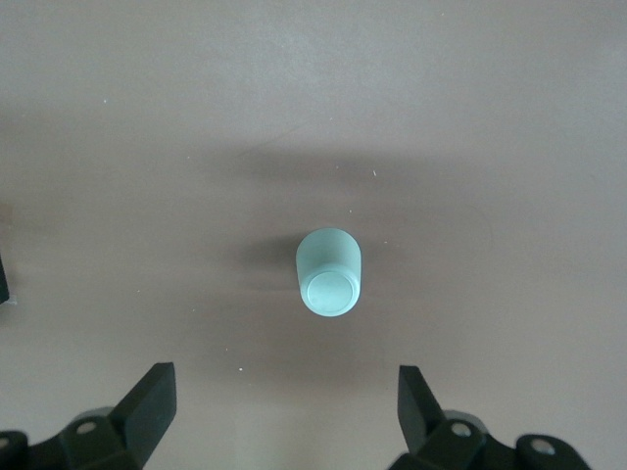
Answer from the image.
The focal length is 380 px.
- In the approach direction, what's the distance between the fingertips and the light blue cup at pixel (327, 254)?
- About 8.4 inches.
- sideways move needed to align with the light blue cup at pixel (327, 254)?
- 1.0 inches to the right.
